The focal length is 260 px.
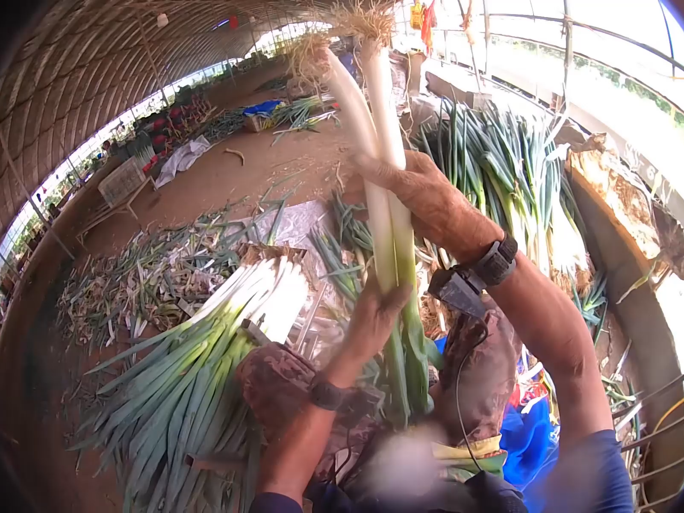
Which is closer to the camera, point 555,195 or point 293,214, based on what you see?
point 555,195

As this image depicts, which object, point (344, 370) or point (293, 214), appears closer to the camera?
point (344, 370)

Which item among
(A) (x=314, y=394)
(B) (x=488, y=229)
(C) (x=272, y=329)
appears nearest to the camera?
(B) (x=488, y=229)

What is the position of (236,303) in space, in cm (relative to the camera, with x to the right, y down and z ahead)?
(-30.0, 13.0, 69.3)

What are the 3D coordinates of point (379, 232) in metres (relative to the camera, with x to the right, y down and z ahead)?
(0.044, -0.029, 0.308)

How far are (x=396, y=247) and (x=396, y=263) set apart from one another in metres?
0.023

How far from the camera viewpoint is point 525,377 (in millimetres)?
659

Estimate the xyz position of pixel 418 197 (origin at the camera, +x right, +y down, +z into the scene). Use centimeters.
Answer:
(7.2, -5.6, 23.6)

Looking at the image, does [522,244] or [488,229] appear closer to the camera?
[488,229]

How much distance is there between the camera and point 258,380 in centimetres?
43.3

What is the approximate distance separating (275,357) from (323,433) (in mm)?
190

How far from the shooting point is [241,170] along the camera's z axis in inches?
90.72

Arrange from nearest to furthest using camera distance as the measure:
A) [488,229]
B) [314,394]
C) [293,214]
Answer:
[488,229] < [314,394] < [293,214]

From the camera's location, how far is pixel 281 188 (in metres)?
1.872

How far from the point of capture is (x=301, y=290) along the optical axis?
34.43 inches

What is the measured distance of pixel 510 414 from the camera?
1.834 feet

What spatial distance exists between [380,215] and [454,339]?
336 mm

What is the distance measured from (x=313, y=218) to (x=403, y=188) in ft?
4.560

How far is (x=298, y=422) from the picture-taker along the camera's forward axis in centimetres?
30.1

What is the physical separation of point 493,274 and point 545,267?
0.794 meters

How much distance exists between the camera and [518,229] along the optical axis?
2.659ft

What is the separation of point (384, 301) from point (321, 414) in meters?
0.179

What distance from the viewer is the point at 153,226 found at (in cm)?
201.7
